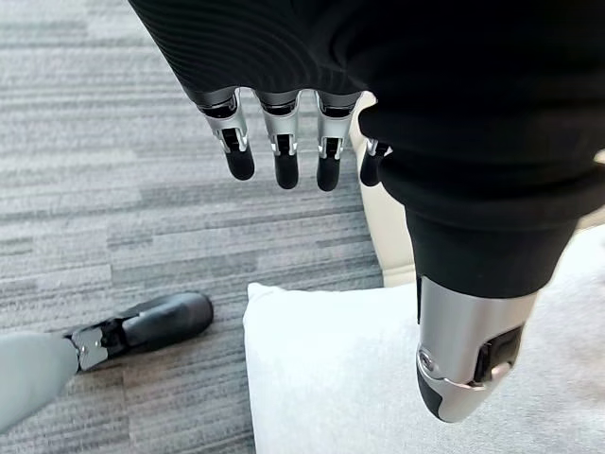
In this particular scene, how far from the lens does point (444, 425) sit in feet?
0.578

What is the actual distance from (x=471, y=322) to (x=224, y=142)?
5.40 inches

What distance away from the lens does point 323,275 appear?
1.857 feet

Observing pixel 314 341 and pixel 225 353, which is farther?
pixel 225 353

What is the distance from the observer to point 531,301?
0.065 metres

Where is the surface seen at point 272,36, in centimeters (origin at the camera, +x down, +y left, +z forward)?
(-4.6, 0.8, 6.6)

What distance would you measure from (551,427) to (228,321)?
452 mm

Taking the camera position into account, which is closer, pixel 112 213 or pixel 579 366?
pixel 579 366

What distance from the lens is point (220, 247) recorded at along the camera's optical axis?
539 millimetres

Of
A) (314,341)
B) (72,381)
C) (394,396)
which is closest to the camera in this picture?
(394,396)

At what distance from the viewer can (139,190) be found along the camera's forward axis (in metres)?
0.538

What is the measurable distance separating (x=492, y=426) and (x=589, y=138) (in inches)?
6.83

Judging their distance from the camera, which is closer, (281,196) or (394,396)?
(394,396)

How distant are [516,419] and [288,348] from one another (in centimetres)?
20.2

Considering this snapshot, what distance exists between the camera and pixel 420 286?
0.078 meters

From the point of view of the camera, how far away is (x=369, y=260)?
588mm

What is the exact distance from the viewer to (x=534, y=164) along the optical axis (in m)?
0.045

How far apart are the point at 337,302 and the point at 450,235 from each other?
24.9cm

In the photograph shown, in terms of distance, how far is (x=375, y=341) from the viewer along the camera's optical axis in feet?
0.780

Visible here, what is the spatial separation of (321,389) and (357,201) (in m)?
0.415

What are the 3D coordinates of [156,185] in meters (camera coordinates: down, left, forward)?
(-0.106, 0.280, 0.544)

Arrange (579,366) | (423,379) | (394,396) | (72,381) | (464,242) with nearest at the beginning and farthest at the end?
(464,242), (423,379), (579,366), (394,396), (72,381)

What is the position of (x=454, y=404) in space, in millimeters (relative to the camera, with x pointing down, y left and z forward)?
(47, -42, 87)
